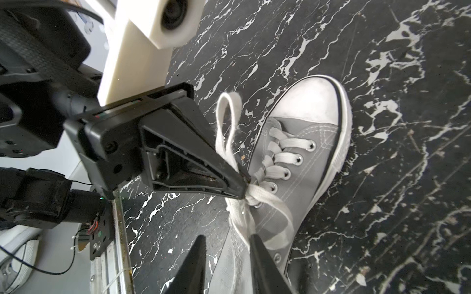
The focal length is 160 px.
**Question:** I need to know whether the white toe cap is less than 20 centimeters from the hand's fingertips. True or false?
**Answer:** True

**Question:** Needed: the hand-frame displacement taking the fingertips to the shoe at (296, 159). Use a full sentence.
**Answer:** To bring the fingertips to the shoe at (296, 159), the gripper must move 5.4 centimeters to the right, 1.6 centimeters up and 6.3 centimeters forward.

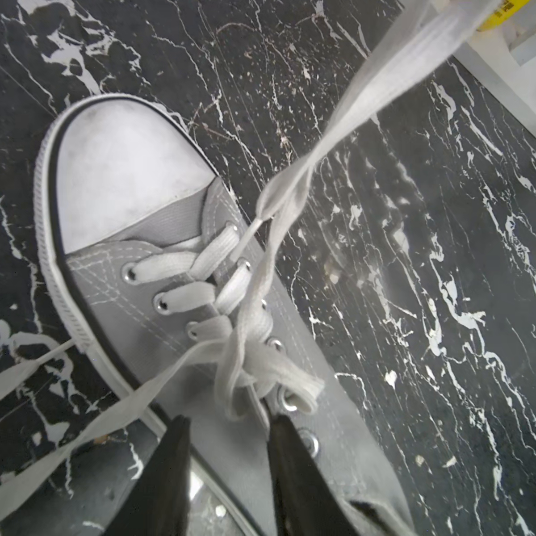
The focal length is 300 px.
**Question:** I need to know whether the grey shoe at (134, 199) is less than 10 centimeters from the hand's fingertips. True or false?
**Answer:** True

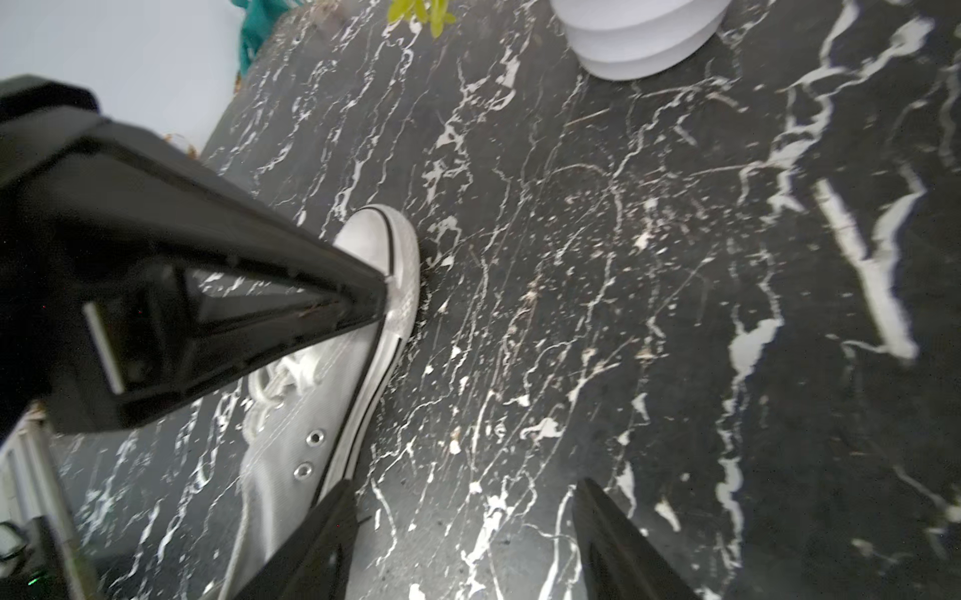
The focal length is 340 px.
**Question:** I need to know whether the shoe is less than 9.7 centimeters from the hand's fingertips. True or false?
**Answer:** False

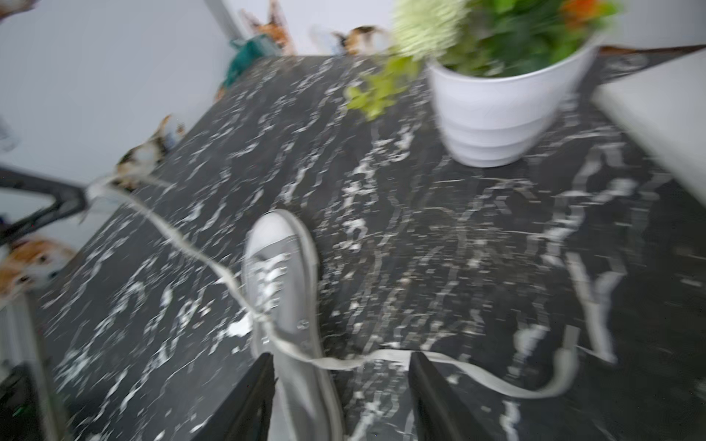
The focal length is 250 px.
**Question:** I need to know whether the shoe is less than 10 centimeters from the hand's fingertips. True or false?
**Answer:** False

